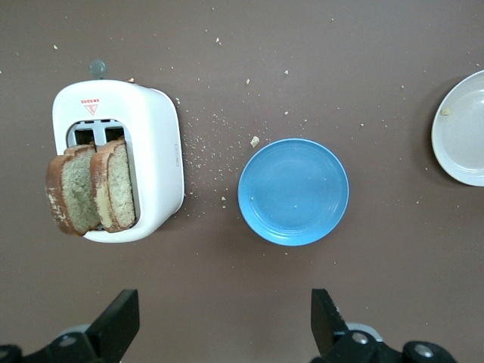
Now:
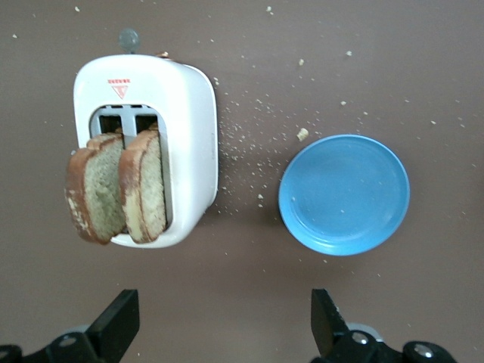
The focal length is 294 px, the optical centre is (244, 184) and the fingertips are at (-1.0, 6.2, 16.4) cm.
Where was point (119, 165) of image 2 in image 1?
[91, 166]
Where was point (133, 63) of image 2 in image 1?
[101, 86]
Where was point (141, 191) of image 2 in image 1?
[109, 185]
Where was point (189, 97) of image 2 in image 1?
[149, 112]
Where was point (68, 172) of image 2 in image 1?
[48, 173]
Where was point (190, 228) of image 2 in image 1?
[157, 223]
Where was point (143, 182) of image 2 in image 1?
[111, 178]
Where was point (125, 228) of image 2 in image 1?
[99, 224]
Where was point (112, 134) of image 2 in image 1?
[86, 145]
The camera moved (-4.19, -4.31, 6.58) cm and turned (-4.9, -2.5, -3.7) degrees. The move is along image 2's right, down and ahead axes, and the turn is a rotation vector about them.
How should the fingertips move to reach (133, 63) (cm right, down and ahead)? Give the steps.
In image 1: (101, 86)
Lens distortion: small
Corrected for the turn = (101, 86) rotated by (4.9, 2.5, 3.7) degrees = (119, 51)
Parallax in x = 119 - 133 = -14 px
Pixels from centre = 119 - 244 = -125 px
Depth = (focal length * move right - pixels from centre * move ahead) / parallax = (294 * (-4.19) - (-125) * 6.58) / (-14) = (-1231.86 - (-822.5)) / (-14) = -409.36 / (-14) = 29.2 cm
Right of the camera: about -11.1 cm
Down from the camera: about -12.2 cm
From the fingertips = (right, down, depth) - fingertips = (-11.1, -12.2, 29.2) - (-1.0, 6.2, 16.4) = (-10.1, -18.4, 12.8) cm
Between the fingers? no
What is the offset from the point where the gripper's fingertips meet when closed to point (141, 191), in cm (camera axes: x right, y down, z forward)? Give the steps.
In image 1: (109, 185)
Lens distortion: small
Corrected for the turn = (109, 185) rotated by (4.9, 2.5, 3.7) degrees = (125, 152)
Parallax in y = 152 - 191 = -39 px
Pixels from centre = 152 - 184 = -32 px
Depth = (focal length * move down - pixels from centre * move ahead) / parallax = (294 * (-4.31) - (-32) * 6.58) / (-39) = (-1267.14 - (-210.56)) / (-39) = -1056.58 / (-39) = 27.1 cm
Right of the camera = (x - centre x) * depth / focal length = (141 - 244) * 27.1 / 294 = -9.5 cm
Down from the camera = (y - centre y) * depth / focal length = (191 - 184) * 27.1 / 294 = 0.6 cm
From the fingertips = (right, down, depth) - fingertips = (-9.5, 0.6, 27.1) - (-1.0, 6.2, 16.4) = (-8.5, -5.6, 10.7) cm
Between the fingers? no
